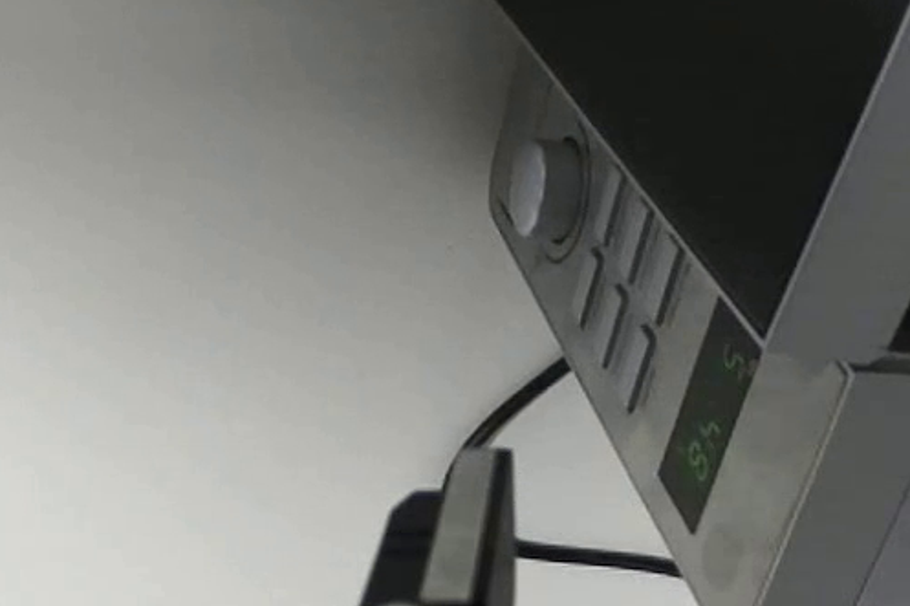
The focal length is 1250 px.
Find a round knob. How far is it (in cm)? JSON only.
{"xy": [552, 171], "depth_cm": 37.7}
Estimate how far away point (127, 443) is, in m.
0.490
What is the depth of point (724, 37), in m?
0.263
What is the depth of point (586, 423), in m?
0.557
